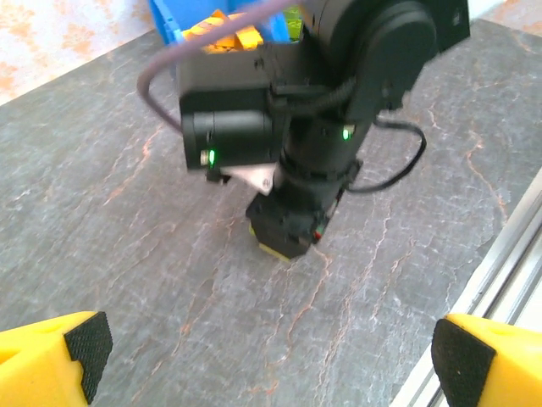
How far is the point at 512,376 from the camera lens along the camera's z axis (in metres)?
0.065

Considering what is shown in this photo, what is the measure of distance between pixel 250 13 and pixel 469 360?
173 millimetres

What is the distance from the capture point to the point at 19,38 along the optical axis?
53.3cm

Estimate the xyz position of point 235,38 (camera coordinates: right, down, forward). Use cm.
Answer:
(-4.9, -26.1, 52.3)

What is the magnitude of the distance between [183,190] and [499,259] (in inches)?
14.98

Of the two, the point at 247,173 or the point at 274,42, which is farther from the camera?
the point at 247,173

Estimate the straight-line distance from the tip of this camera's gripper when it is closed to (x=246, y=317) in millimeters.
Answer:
259

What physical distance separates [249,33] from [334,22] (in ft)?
1.379

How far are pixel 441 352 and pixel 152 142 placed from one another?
472 millimetres

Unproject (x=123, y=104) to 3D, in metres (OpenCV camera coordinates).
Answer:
(-0.234, -0.162, 0.540)

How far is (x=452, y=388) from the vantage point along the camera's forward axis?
0.084m

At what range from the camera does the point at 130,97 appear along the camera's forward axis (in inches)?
21.69

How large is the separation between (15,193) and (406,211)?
0.510 meters

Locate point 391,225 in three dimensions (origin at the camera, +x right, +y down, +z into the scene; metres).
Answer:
(0.147, 0.026, 0.393)

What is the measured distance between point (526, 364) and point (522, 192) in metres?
0.443

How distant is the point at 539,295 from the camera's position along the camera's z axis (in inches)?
13.33

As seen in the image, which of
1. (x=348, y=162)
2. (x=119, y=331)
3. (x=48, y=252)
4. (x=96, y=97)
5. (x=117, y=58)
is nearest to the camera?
(x=348, y=162)

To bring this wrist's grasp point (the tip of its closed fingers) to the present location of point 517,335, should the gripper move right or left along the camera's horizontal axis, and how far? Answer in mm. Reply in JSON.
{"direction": "right", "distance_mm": 55}

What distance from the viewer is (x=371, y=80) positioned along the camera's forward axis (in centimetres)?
15.8

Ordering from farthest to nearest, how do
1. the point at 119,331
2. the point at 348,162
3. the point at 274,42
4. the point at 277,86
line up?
1. the point at 119,331
2. the point at 348,162
3. the point at 274,42
4. the point at 277,86

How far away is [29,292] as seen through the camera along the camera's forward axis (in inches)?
14.29

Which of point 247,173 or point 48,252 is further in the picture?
point 48,252

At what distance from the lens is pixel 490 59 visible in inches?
22.41

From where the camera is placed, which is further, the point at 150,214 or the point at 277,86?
the point at 150,214

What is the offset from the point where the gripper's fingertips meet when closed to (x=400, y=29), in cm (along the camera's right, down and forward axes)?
(5.5, -10.9, 4.6)

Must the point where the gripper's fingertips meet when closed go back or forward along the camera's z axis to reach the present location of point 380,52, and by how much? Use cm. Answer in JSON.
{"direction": "forward", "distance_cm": 5.3}

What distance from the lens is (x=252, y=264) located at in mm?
371
